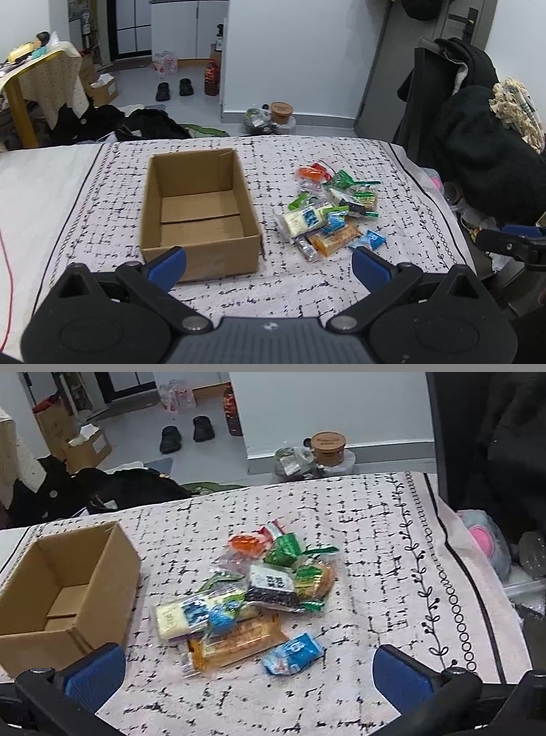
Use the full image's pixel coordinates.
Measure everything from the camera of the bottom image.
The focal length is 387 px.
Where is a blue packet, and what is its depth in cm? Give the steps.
Pixel: (292, 653)
Edges: (265, 672), (318, 643)
Size in the image = √((318 − 265)² + (672 − 643)²) = 60 px
Real size ≈ 6.4 cm
Depth = focal length × real size / size in the image = 387 × 6.4 / 60 = 41.3 cm
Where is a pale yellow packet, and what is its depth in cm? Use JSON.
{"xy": [179, 618], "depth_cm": 42.9}
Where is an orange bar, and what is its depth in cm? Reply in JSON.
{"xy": [237, 641], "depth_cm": 40.5}
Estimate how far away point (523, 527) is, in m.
0.41
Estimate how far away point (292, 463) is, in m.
1.43
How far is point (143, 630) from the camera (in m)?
0.48
